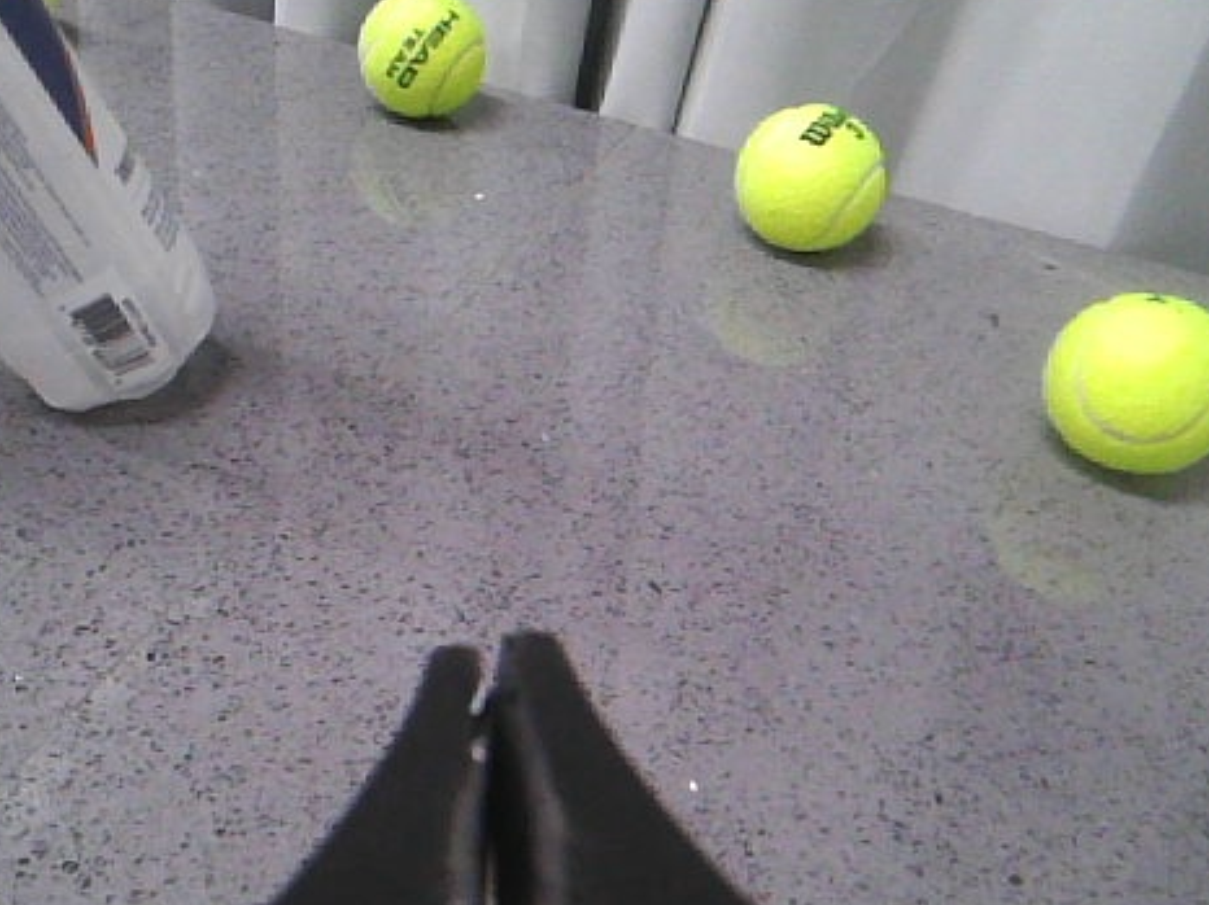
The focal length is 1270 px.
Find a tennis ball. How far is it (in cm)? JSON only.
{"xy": [1142, 377], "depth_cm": 44.5}
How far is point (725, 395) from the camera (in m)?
0.49
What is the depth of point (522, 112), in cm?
69.8
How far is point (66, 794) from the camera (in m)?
0.31
